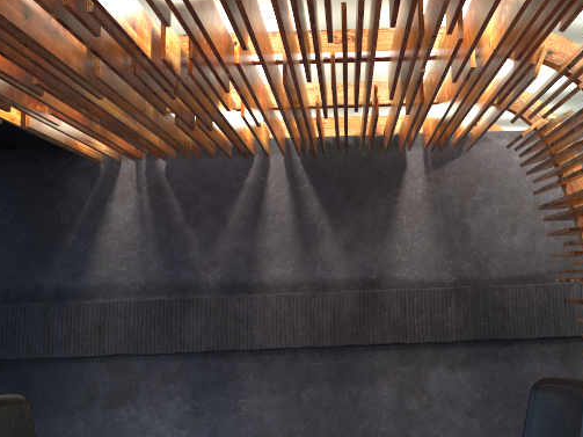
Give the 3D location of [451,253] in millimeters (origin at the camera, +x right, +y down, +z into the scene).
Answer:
(1405, 304, 9090)

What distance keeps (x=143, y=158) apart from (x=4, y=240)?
1.36 m

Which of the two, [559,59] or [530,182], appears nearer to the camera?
[559,59]

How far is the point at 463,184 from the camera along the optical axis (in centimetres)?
912

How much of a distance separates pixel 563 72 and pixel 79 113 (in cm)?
331

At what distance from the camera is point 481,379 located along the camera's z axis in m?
9.02

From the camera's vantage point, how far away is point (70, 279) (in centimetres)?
926

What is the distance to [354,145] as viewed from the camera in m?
9.19

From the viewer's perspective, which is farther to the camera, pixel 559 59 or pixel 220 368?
pixel 220 368

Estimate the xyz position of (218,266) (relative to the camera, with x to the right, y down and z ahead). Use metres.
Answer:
(-0.63, 0.39, 9.20)

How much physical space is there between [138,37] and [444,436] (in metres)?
5.44

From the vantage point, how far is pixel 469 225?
29.8 feet

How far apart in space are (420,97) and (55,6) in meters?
2.95

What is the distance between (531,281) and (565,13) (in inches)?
200

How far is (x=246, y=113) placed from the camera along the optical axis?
6.95 metres

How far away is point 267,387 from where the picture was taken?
912cm

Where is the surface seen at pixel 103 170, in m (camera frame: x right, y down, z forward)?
(-1.66, -0.43, 9.30)

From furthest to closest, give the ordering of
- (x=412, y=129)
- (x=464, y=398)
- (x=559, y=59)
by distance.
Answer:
(x=464, y=398), (x=412, y=129), (x=559, y=59)

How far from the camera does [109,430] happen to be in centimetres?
917

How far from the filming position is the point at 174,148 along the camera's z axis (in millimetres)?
8381

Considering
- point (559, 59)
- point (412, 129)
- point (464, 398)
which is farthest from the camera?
point (464, 398)

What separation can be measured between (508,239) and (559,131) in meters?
2.75

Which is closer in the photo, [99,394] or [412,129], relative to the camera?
[412,129]
